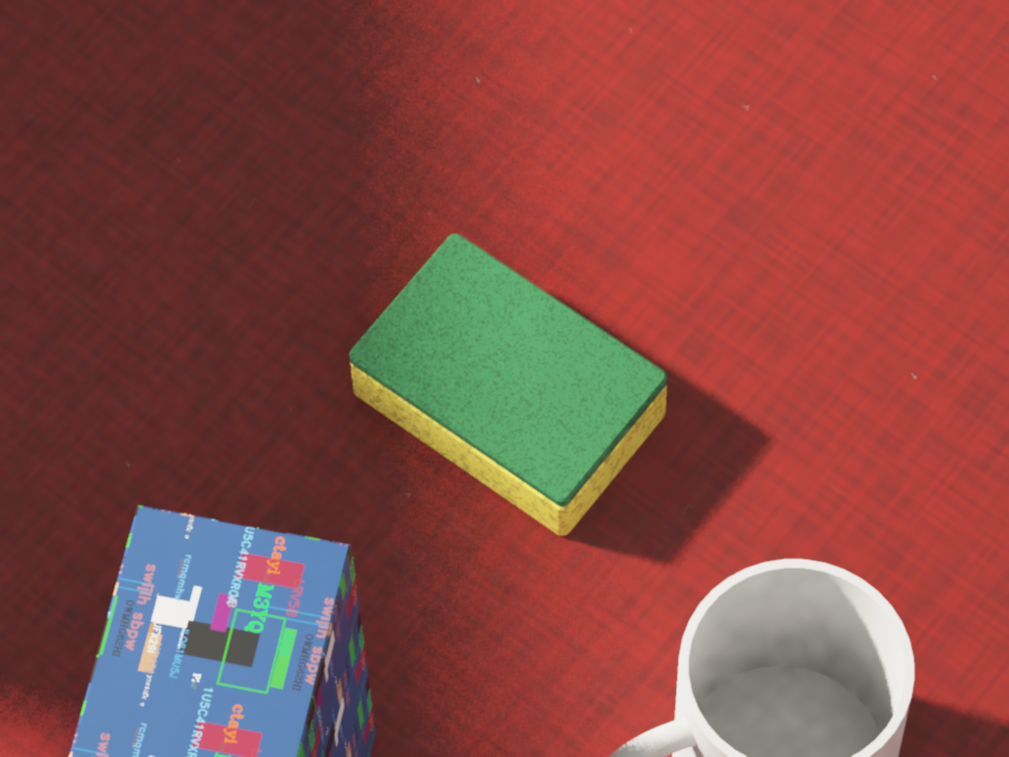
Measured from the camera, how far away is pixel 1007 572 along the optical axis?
1383 mm

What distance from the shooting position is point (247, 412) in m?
1.416

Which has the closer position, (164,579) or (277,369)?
(164,579)

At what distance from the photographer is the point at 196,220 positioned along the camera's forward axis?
4.760ft

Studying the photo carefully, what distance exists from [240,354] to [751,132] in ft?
0.694

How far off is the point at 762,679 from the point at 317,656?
0.226 metres

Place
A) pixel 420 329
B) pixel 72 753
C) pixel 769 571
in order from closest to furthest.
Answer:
pixel 72 753 → pixel 769 571 → pixel 420 329

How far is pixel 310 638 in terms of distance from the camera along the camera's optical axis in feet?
3.924

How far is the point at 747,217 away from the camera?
1448 mm

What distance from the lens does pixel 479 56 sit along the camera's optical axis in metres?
1.480

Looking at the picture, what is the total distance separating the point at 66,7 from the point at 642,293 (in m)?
0.253

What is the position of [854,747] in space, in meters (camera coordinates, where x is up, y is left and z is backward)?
(-0.129, -0.122, -1.351)

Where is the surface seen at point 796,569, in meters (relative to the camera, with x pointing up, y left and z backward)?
(-0.063, -0.097, -1.286)

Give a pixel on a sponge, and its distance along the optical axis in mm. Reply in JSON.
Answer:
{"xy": [508, 383], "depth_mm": 1383}

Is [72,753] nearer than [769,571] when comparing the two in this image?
Yes

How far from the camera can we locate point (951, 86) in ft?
4.826

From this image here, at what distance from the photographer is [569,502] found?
136.7 centimetres

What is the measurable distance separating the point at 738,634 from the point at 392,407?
0.527 ft
